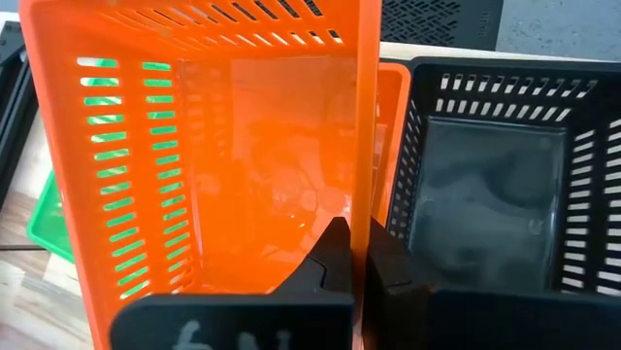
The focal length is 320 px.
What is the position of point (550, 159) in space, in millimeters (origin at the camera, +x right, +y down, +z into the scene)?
(157, -10, 205)

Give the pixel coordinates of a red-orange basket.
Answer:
(367, 198)

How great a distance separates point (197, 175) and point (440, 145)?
6.47 inches

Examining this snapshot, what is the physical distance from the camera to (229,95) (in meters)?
0.166

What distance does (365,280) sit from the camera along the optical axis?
7.8cm

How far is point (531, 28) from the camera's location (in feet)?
3.568

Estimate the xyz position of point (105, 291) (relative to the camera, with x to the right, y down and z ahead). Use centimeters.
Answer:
(-9.3, 5.1, 13.7)

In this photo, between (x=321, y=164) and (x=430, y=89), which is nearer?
(x=321, y=164)

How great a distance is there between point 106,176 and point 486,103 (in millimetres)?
219

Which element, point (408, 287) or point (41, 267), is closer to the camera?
point (408, 287)

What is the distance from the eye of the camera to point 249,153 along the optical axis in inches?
6.66

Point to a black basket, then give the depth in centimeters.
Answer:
(485,194), 20.8 centimeters

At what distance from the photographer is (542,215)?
19.8 centimetres

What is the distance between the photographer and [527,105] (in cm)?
19.6

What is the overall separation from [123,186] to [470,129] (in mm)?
215

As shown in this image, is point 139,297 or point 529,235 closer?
point 139,297

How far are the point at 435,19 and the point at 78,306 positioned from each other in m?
0.687

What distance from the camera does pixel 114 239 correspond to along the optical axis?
14.0cm

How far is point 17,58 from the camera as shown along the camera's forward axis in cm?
40.8
